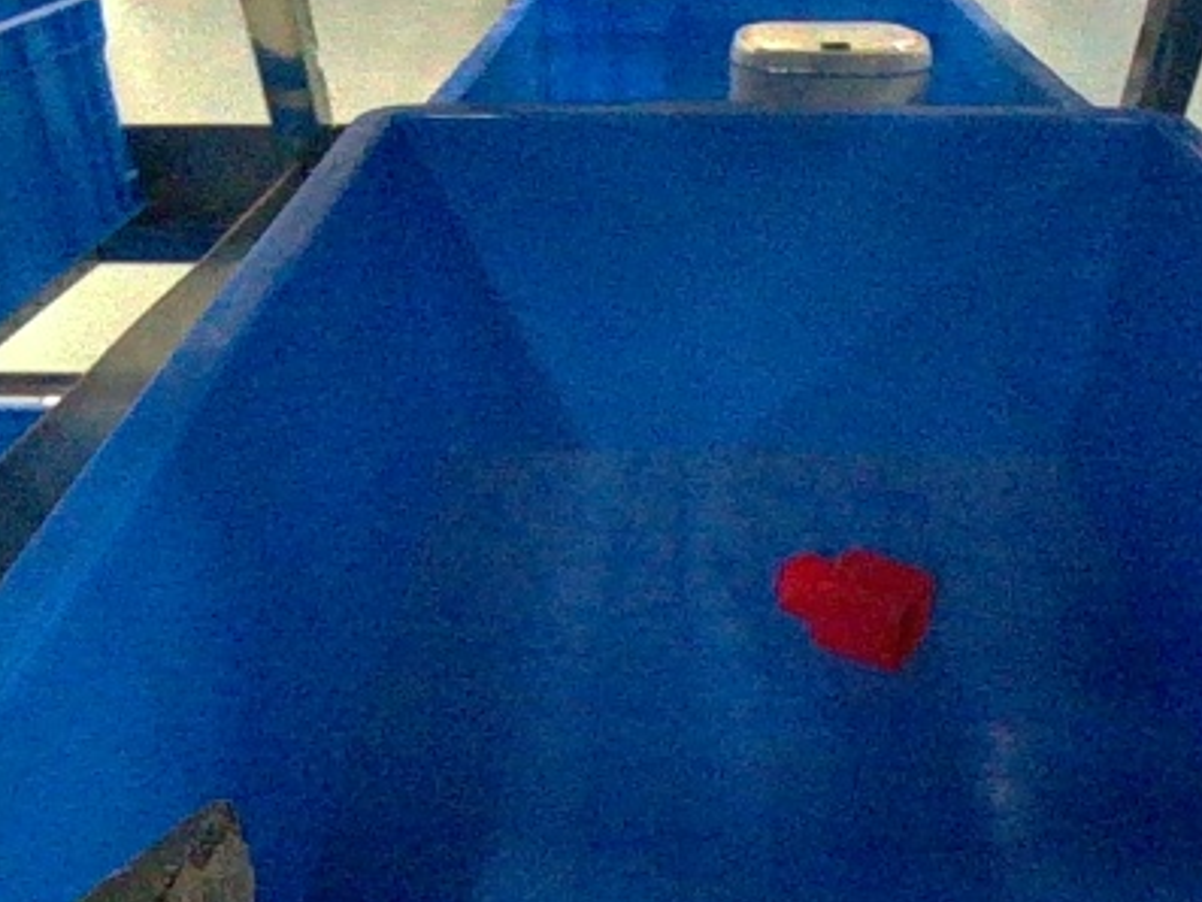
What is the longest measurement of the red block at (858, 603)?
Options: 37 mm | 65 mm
65 mm
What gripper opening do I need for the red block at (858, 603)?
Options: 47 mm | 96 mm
47 mm
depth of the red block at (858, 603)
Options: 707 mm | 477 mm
477 mm
